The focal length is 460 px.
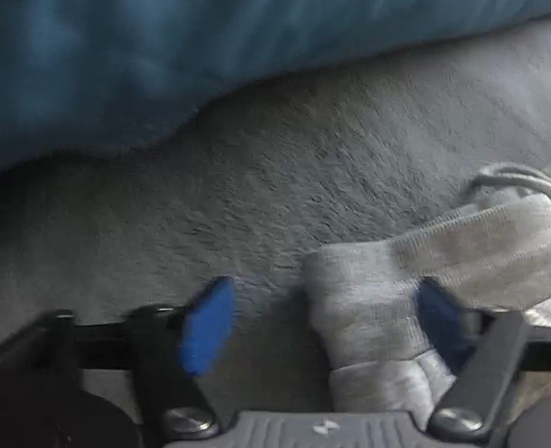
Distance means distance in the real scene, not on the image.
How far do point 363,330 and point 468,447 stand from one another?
8.9 cm

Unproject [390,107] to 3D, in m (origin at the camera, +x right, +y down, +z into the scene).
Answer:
(0.061, -0.062, 0.234)

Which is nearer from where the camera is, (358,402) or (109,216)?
(358,402)

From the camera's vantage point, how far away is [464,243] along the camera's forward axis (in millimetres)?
168

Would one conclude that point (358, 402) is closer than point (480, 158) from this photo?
Yes

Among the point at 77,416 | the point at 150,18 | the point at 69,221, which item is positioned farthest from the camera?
the point at 69,221

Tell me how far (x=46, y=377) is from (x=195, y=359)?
0.110ft

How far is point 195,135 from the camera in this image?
20.9cm

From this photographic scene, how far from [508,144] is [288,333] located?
163mm

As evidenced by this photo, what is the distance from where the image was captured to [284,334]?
6.45 inches

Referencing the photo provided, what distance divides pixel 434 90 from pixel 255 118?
10.9 centimetres

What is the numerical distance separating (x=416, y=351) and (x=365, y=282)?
1.32 inches

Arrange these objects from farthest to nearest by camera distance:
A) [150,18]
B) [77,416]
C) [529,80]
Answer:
[529,80] > [150,18] > [77,416]

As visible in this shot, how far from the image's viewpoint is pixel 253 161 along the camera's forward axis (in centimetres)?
20.5

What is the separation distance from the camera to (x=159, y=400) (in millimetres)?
70

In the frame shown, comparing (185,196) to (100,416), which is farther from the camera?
(185,196)

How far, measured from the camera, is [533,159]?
0.731 ft

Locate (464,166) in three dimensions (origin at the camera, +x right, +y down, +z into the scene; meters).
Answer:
(0.094, -0.028, 0.214)

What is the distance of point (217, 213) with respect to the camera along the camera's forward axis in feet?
0.618

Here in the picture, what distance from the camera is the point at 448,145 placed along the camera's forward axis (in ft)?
0.727

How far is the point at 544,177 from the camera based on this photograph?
0.195 m

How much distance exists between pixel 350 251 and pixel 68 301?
0.357 ft

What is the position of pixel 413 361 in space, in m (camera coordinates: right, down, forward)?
(0.041, 0.043, 0.132)
